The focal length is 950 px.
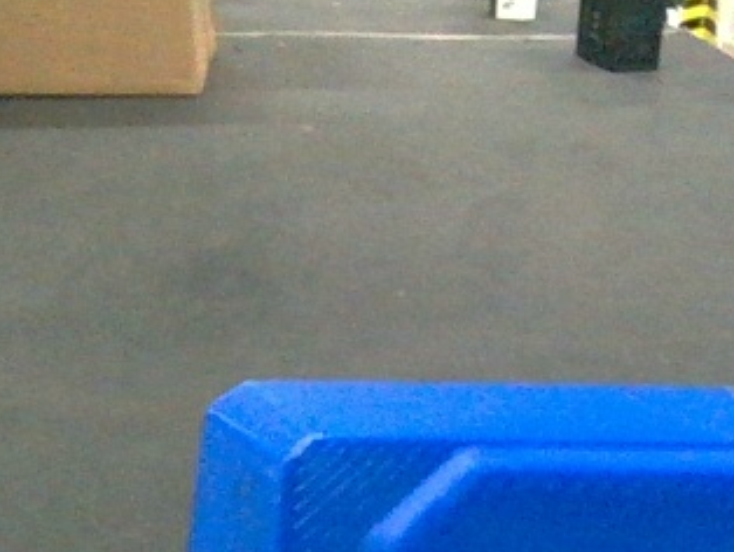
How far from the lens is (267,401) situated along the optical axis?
8.7 centimetres

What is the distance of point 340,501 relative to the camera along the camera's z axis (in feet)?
0.25

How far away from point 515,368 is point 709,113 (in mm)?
697

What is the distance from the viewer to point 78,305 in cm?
64.7

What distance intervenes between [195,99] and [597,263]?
0.59 m

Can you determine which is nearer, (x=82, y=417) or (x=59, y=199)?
(x=82, y=417)

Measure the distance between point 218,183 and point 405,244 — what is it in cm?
21.0

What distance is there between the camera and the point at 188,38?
1114mm

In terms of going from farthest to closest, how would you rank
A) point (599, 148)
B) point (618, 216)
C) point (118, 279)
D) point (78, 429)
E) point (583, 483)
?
point (599, 148) > point (618, 216) > point (118, 279) > point (78, 429) > point (583, 483)

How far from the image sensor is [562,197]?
33.75 inches

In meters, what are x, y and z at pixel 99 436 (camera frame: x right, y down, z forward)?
(-0.141, 0.085, 0.503)

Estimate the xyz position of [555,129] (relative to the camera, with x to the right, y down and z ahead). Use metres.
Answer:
(0.209, -0.160, 1.060)

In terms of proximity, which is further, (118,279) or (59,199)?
(59,199)

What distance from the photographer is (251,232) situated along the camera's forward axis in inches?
30.15

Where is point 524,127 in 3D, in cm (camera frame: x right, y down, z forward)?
(17.5, -16.1, 105.8)

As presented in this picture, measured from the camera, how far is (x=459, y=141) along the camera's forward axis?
100.5 cm

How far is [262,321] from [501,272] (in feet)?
0.61

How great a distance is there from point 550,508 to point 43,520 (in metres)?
0.42

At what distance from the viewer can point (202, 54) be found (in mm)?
1200

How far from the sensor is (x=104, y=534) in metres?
0.43

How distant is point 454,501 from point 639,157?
94.8cm

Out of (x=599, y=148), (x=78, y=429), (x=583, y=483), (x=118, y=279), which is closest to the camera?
(x=583, y=483)

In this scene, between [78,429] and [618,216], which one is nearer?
[78,429]
